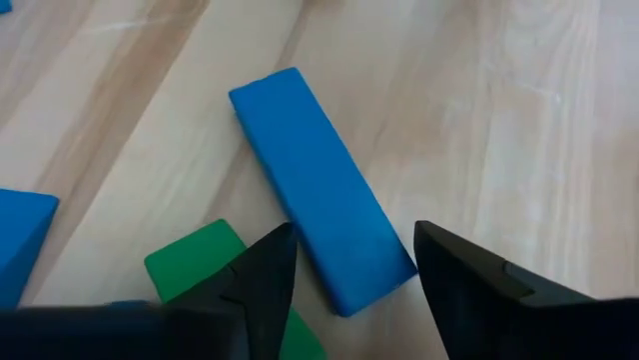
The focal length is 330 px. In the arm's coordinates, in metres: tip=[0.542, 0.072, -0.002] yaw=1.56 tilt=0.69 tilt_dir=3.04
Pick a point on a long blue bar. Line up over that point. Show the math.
Long blue bar: at (319, 212)
Going straight down, the gripper lands at: (353, 235)
Error right in the image ≈ -0.012 m
Error up in the image ≈ 0.004 m
Image right, in the arm's axes = (cos(yaw), sin(yaw)) = (cos(1.56), sin(1.56)) = (0.011, 1.000)
Image up, in the arm's axes = (-sin(yaw), cos(yaw)) = (-1.000, 0.011)
Move = error right · image right + error up · image up = -0.012 · (0.011, 1.000) + 0.004 · (-1.000, 0.011) = (-0.004, -0.012) m
Goal = tip + move = (0.542, 0.072) + (-0.004, -0.012) = (0.538, 0.060) m
Length of the move = √((-0.004)² + (-0.012)²) = 0.013 m
Lined up before the move (within 0.02 m)? 0.013 < 0.02, so yes
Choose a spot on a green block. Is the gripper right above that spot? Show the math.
Green block: at (195, 265)
Going straight down, the gripper lands at: (353, 235)
Error right in the image ≈ -0.045 m
Error up in the image ≈ -0.011 m
Image right, in the arm's axes = (cos(yaw), sin(yaw)) = (cos(1.56), sin(1.56)) = (0.011, 1.000)
Image up, in the arm's axes = (-sin(yaw), cos(yaw)) = (-1.000, 0.011)
Move = error right · image right + error up · image up = -0.045 · (0.011, 1.000) + (-0.011) · (-1.000, 0.011) = (0.011, -0.045) m
Goal = tip + move = (0.542, 0.072) + (0.011, -0.045) = (0.553, 0.027) m
Length of the move = √(0.011² + (-0.045)²) = 0.046 m
Lined up (within 0.02 m)? 0.046 ≥ 0.02, so no
